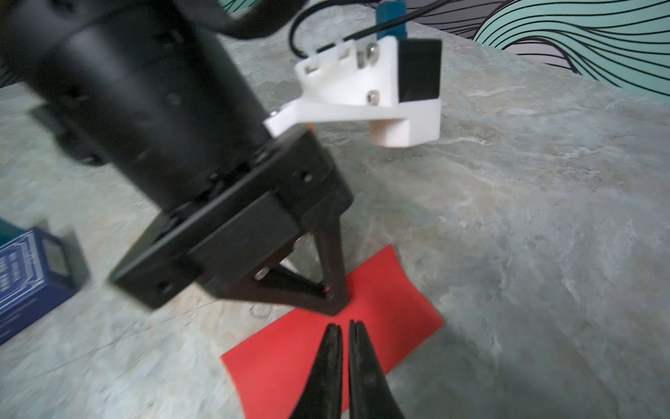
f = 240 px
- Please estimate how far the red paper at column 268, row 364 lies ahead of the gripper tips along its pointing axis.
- 2.2 centimetres.
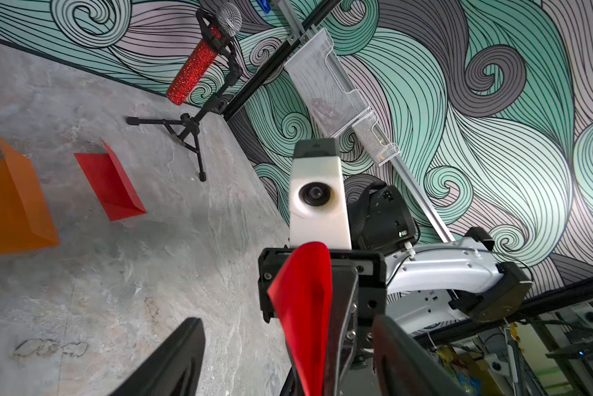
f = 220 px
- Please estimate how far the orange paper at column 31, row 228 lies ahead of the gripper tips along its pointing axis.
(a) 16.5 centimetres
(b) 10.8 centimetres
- (a)
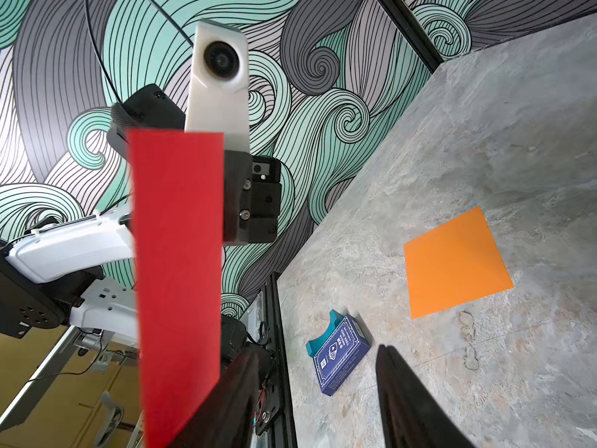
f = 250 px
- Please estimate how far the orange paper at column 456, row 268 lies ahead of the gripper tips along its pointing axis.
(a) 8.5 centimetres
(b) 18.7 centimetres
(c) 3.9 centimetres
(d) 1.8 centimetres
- (b)
